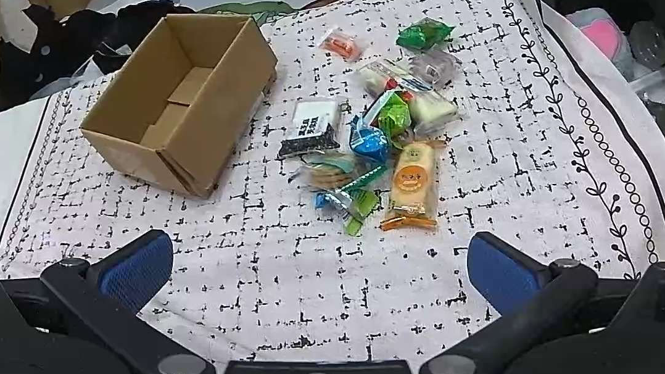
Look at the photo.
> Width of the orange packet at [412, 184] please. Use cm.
4.1
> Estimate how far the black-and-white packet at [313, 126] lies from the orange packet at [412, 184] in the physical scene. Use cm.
12.9
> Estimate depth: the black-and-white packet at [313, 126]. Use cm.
48.7
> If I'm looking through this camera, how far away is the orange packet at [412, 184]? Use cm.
41.3
